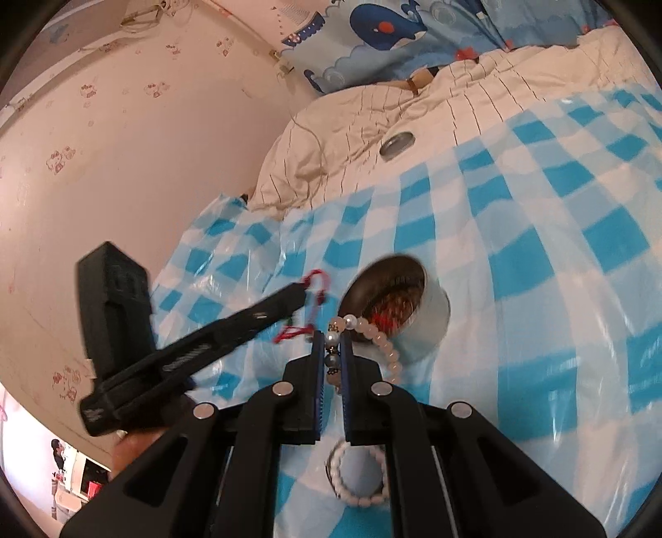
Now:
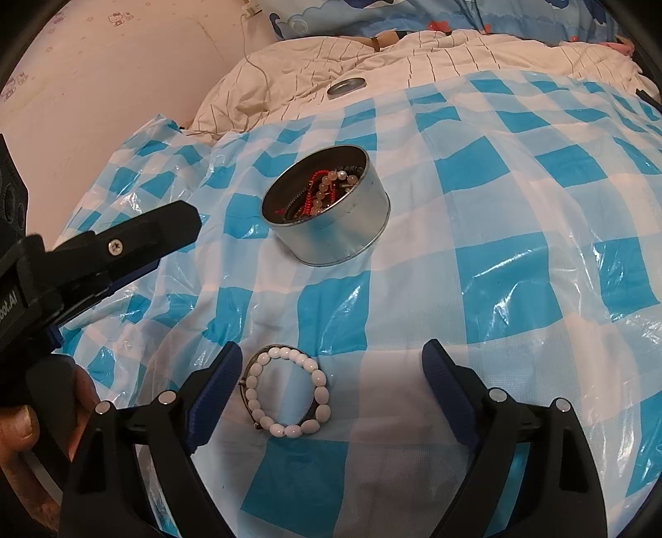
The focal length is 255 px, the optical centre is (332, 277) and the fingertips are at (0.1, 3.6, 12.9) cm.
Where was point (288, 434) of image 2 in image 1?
[360, 504]
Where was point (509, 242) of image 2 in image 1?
[544, 361]
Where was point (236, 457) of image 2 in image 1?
[319, 518]
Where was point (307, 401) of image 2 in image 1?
[377, 481]
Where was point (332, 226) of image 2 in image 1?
[402, 342]
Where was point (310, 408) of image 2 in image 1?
[378, 487]
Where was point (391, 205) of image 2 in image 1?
[450, 307]
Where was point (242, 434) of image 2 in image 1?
[325, 502]
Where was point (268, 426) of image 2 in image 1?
[346, 498]
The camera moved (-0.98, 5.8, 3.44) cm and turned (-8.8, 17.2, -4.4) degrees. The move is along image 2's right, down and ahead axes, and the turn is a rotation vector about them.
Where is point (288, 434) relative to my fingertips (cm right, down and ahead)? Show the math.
In image 1: (360, 504)
Lens distortion: too large to triangulate
Estimated depth ~ 11.7 cm
Right of the camera ~ -2.4 cm
Down from the camera ~ 8.4 cm
Offset = (right, down, depth) - fingertips = (-2.4, 8.4, 11.7) - (0.1, 3.6, 12.9) = (-2.5, 4.8, -1.2) cm
Between the fingers? no
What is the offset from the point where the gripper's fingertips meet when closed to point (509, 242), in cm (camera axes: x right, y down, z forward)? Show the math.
In image 1: (544, 361)
Lens distortion: too large to triangulate
Estimated depth ~ 11.5 cm
Right of the camera ~ 9.8 cm
Down from the camera ~ -1.9 cm
Offset = (right, down, depth) - fingertips = (9.8, -1.9, 11.5) - (0.1, 3.6, 12.9) = (9.7, -5.5, -1.4) cm
Between the fingers? no
